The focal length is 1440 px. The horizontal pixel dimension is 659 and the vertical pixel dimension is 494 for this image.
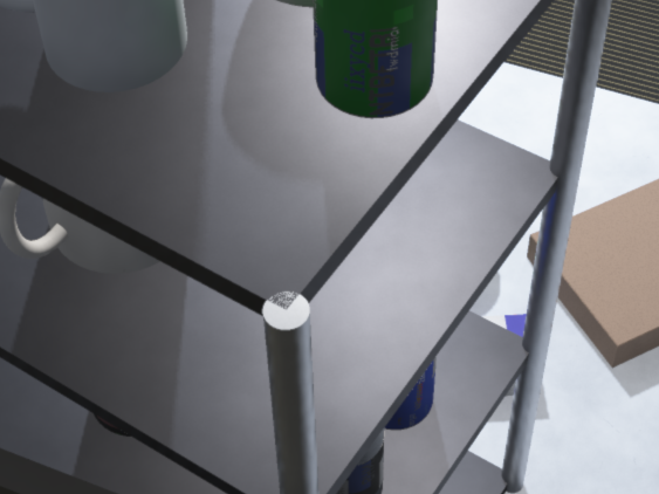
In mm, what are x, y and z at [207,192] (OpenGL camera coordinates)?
(-52, 23, -613)

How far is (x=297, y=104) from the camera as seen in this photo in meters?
0.644

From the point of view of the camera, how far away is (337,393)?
77.1 cm

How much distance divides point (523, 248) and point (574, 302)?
86 mm

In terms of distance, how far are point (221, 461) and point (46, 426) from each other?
27.1cm

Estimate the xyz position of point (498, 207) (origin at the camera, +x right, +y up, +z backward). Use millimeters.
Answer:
(99, 23, -848)

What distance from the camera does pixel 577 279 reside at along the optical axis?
1.256 m

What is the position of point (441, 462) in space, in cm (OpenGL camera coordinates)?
(7.5, -14.3, -95.7)

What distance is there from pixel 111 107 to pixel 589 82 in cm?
28.6

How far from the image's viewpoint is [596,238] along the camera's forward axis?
1.284 m

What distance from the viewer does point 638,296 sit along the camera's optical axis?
1244mm

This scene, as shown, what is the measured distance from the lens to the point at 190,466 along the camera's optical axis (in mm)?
753

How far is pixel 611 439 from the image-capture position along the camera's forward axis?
3.928ft

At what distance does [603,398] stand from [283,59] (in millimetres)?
651

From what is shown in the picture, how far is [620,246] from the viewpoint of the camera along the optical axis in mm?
1278

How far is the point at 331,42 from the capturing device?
60.6 centimetres
